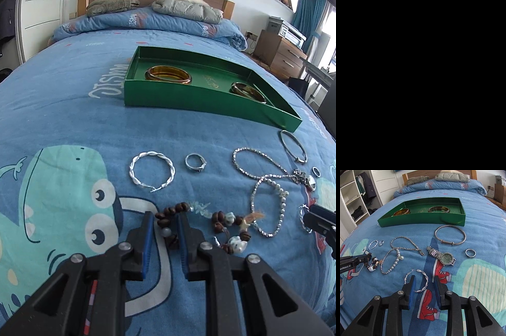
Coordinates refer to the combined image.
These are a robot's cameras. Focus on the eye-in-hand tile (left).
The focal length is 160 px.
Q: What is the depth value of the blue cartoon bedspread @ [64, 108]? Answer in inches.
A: 6.6 in
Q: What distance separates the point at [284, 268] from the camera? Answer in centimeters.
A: 10.0 cm
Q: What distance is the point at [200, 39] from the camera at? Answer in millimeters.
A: 769 mm
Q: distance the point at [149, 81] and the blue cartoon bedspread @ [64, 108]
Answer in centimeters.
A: 11.9 cm
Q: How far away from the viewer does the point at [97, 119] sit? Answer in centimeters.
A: 16.3 cm
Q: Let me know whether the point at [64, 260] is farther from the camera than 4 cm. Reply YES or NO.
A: YES
